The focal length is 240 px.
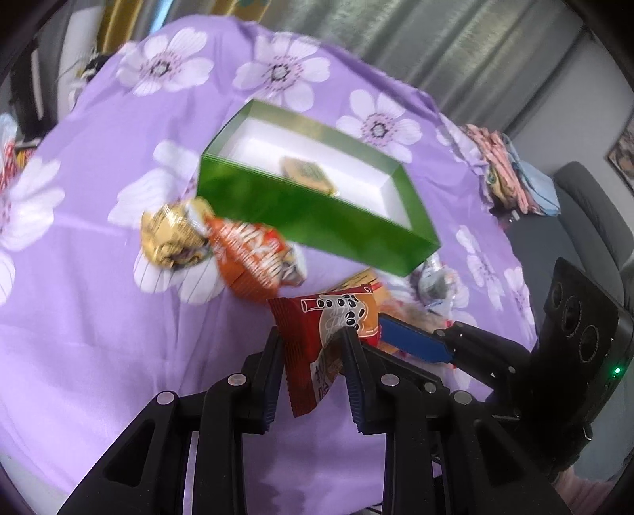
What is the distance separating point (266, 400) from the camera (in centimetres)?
7.1

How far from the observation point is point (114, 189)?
181 millimetres

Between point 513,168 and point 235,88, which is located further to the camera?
point 513,168

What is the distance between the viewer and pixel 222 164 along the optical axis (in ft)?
0.580

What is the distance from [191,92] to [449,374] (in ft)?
2.113

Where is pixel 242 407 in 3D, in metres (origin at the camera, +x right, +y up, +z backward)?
(-0.023, -0.044, -0.067)

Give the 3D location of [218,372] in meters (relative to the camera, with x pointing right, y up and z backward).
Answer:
(-0.067, -0.071, -0.150)

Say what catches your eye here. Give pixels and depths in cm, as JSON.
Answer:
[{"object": "orange packet", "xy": [249, 261], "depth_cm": 15.9}, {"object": "gold-wrapped snack", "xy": [170, 237], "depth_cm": 15.1}, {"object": "red bubble-tea snack packet", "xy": [317, 349], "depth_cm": 10.7}, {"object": "open green box", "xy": [317, 221], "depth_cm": 23.2}]

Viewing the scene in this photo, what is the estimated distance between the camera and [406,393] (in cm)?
6.8

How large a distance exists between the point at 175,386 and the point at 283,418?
78 mm

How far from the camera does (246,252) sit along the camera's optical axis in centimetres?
15.9

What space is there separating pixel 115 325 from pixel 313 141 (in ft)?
1.162

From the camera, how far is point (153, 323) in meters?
0.147

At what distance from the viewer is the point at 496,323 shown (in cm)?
37.9

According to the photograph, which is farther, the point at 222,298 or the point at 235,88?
the point at 235,88

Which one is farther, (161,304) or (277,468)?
(161,304)

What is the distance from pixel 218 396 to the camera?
0.067 m

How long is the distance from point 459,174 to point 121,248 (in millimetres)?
786
